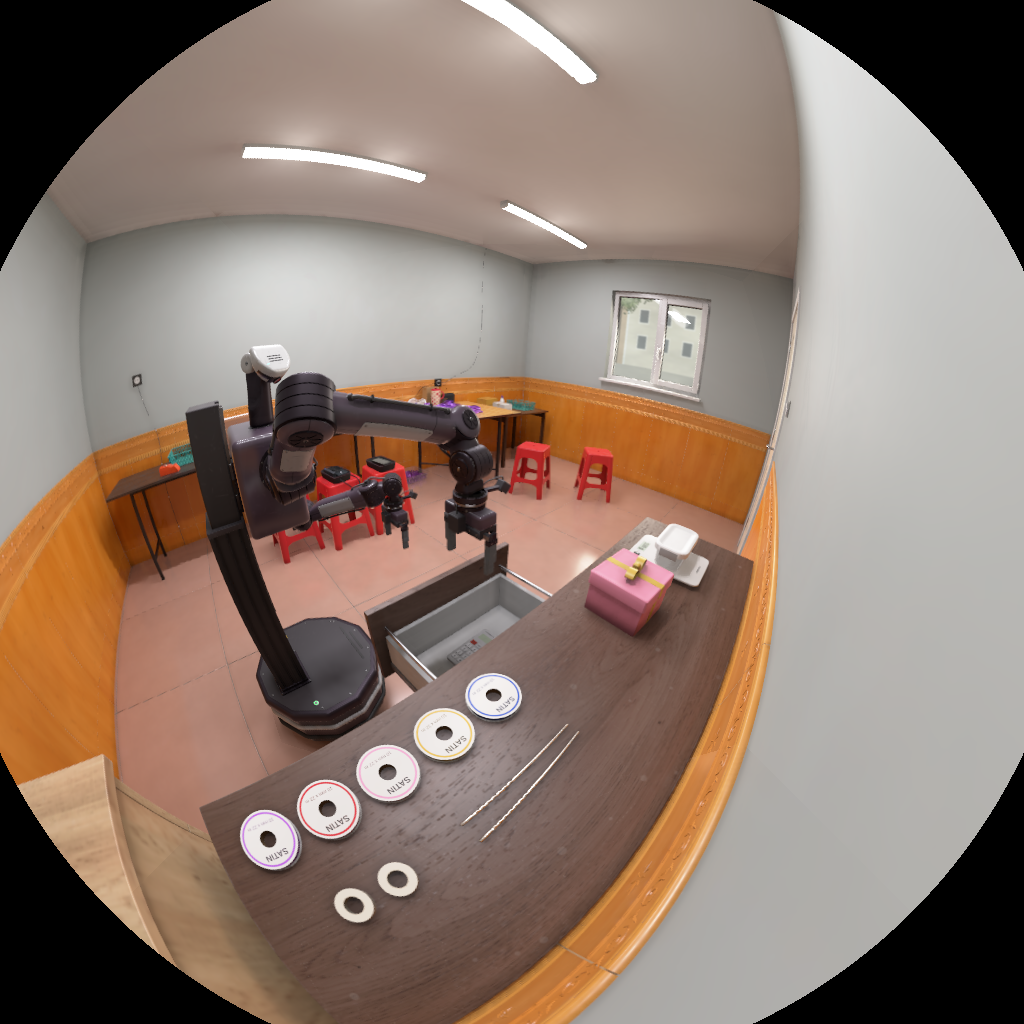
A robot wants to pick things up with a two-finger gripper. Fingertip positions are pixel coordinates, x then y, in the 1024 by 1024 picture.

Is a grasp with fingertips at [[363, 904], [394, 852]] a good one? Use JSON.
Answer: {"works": false, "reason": "slips"}

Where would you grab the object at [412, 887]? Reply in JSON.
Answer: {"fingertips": [[395, 902], [402, 855]]}

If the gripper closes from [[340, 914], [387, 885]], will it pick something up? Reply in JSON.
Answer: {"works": false, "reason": "blocked"}

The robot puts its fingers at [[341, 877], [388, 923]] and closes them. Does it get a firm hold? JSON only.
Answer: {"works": true}

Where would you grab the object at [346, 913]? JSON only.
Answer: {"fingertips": [[349, 881], [361, 930]]}

